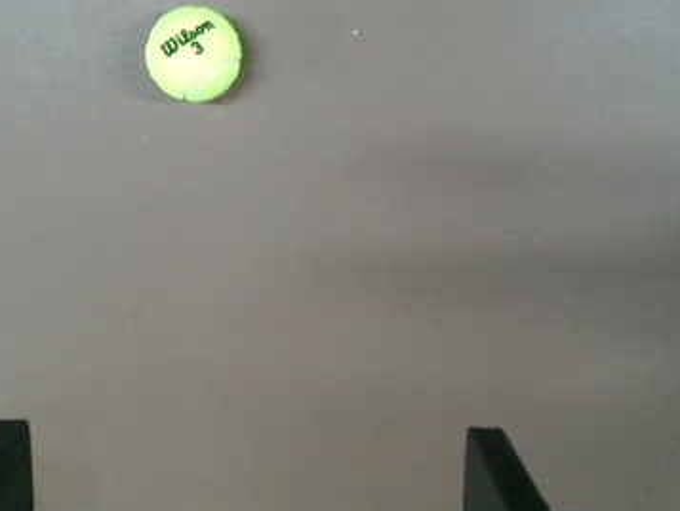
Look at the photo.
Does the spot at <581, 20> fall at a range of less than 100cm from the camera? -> Yes.
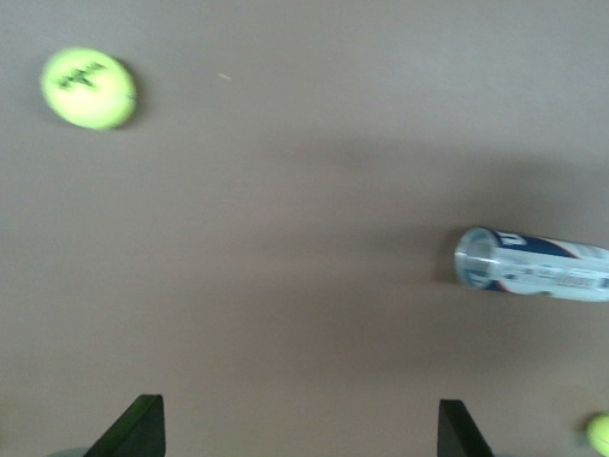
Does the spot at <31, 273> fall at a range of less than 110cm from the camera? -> Yes.
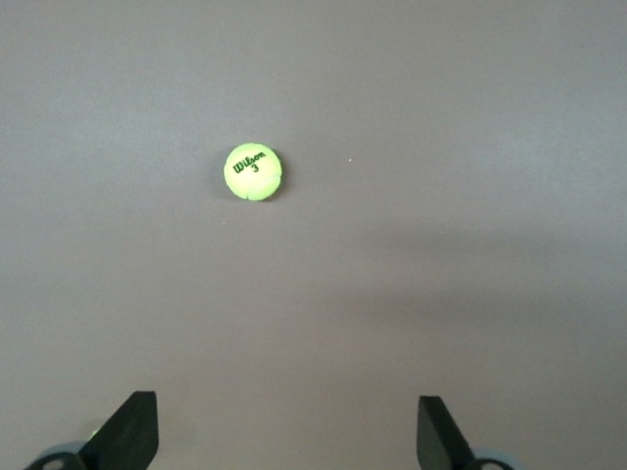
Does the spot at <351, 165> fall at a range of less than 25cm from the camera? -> No.
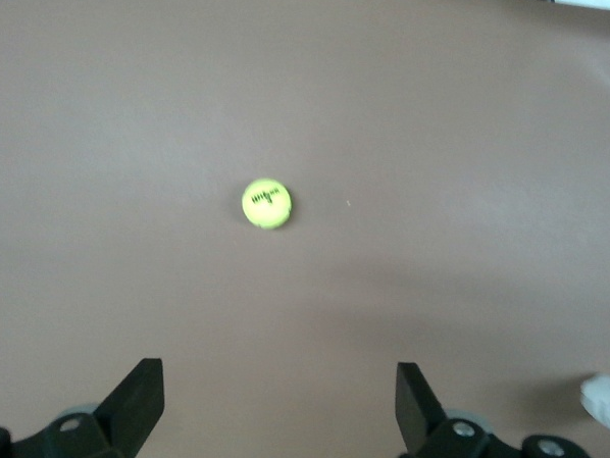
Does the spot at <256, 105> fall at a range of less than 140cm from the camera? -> Yes.
